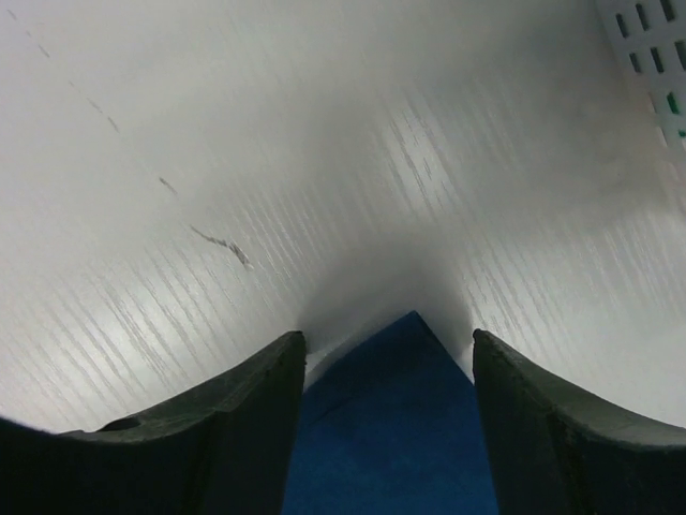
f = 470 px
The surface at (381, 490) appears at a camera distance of 6.4in.
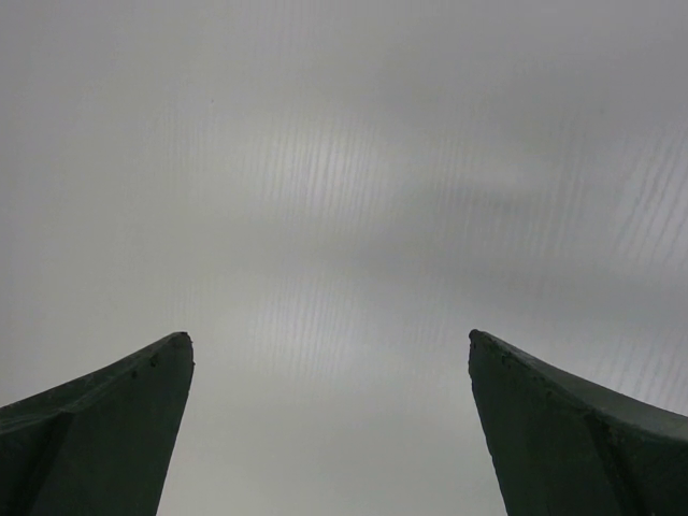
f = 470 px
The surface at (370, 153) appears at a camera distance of 10.0in.
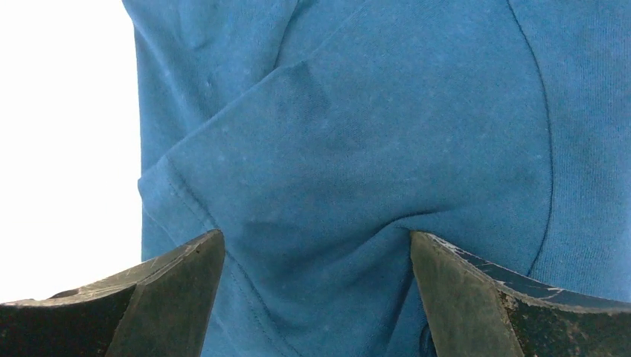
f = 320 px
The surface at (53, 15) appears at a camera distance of 7.8in.
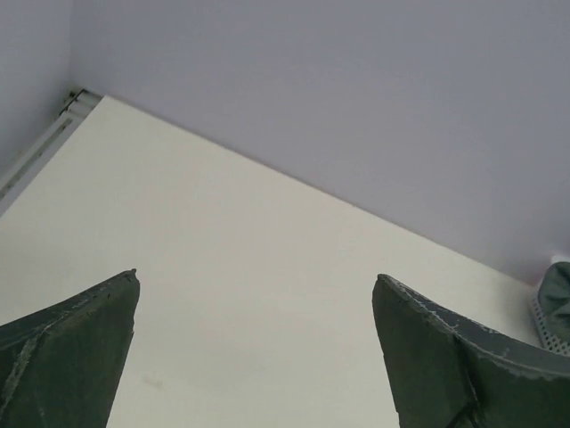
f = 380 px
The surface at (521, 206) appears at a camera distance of 27.6in.
